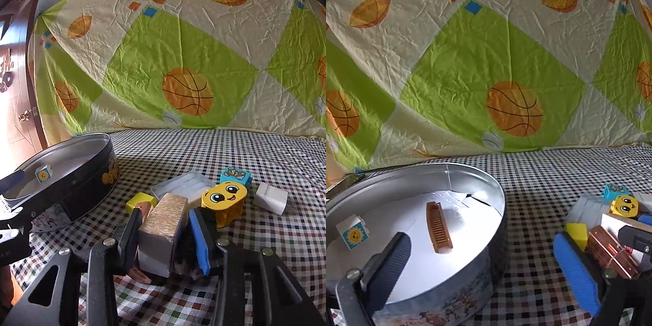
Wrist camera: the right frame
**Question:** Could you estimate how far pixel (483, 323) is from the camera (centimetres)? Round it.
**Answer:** 12 centimetres

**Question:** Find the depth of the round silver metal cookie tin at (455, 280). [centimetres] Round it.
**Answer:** 10 centimetres

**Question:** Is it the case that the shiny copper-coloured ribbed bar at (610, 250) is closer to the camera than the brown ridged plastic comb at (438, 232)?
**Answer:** yes

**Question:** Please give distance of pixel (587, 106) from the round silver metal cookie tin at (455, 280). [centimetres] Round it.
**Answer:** 58 centimetres

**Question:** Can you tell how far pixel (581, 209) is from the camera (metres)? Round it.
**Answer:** 0.23 metres

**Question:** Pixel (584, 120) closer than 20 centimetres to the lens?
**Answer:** no

